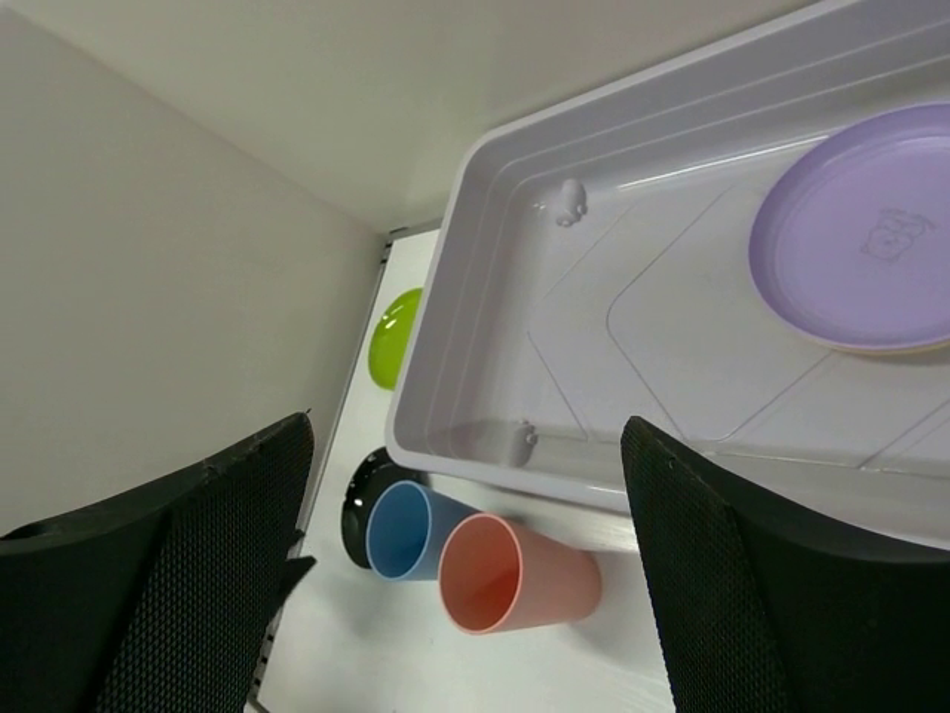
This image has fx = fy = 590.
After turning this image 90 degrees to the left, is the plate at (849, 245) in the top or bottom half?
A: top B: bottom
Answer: A: top
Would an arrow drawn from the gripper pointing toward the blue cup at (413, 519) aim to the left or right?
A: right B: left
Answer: B: left
